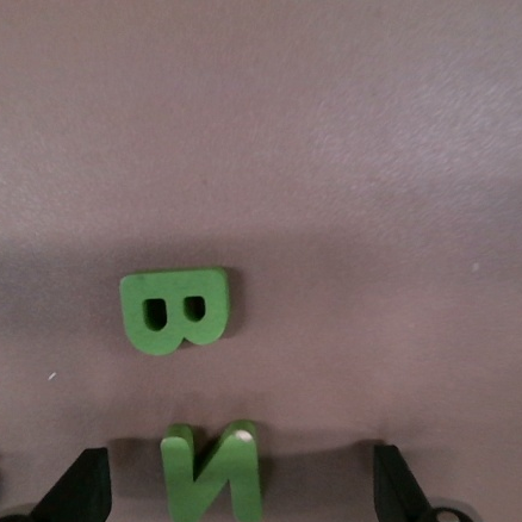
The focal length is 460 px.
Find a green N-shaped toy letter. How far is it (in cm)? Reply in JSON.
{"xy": [193, 488], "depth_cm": 14.3}
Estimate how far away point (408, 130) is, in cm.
13.4
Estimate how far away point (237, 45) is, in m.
0.132
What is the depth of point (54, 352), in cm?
14.6
